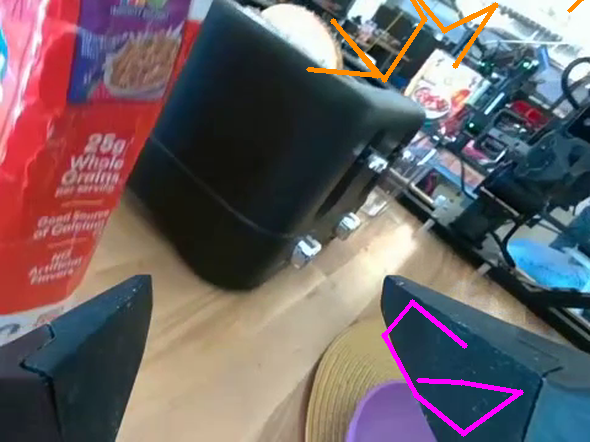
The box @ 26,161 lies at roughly 4.4 in from the camera.
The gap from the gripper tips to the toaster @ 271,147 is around 6.3 in.
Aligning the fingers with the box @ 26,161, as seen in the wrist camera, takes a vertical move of 1.3 in up.
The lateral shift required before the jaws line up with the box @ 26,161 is 2.7 in left.
